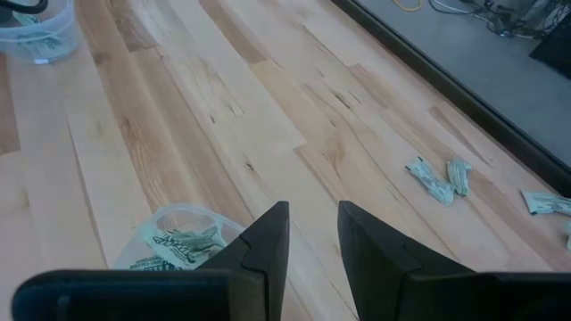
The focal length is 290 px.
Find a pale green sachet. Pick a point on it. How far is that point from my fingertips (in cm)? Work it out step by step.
Where the fingertips would meet: pixel (314, 211), depth: about 10.9 cm
Pale green sachet: pixel (441, 190), depth: about 31.2 cm
Forward = object depth - fingertip depth = 31.2 - 10.9 = 20.3 cm
Right of the fingertips: about 15.6 cm
Down from the fingertips: about 1.2 cm
Straight-line distance = sqrt(forward^2 + right^2 + down^2) = sqrt(20.3^2 + 15.6^2 + 1.2^2) = 25.6 cm
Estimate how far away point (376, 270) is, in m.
0.072
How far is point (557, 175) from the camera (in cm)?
33.4
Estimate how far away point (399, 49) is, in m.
0.451
